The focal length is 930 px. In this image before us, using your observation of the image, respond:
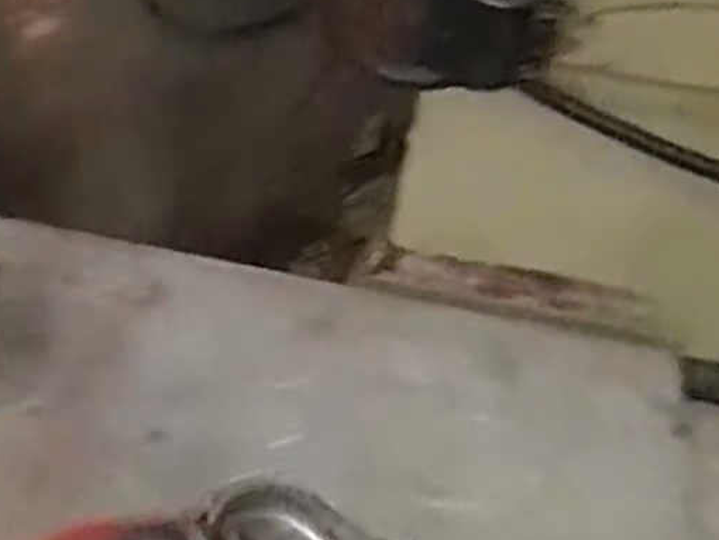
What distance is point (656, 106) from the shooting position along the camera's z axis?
603 millimetres

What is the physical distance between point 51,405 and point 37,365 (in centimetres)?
3.4

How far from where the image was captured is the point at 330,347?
68.7 centimetres

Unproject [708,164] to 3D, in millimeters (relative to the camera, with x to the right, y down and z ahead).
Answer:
(227, -69, 650)

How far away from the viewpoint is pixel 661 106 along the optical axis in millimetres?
602

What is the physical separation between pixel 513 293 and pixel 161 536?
0.45m

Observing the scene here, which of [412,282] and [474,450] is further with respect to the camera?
[412,282]

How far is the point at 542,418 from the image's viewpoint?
0.67m

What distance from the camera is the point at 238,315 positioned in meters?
0.69

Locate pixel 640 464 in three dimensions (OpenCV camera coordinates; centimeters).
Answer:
(18.5, 13.0, 64.6)

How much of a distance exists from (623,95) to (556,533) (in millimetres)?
280

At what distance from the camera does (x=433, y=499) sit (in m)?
0.62

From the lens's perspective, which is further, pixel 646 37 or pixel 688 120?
pixel 688 120

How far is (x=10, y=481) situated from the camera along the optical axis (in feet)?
1.93

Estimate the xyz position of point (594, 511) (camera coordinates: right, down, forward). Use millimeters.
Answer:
(151, 158, 630)

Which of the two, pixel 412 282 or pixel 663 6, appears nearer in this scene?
pixel 663 6

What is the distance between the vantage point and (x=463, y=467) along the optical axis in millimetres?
641

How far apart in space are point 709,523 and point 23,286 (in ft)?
1.68

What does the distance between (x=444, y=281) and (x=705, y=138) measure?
0.23 metres

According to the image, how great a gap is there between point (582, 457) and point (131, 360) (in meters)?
0.32

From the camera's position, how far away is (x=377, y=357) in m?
0.69

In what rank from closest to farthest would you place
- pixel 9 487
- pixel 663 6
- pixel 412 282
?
pixel 663 6, pixel 9 487, pixel 412 282

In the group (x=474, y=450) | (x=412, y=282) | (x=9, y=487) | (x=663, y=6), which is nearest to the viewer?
(x=663, y=6)
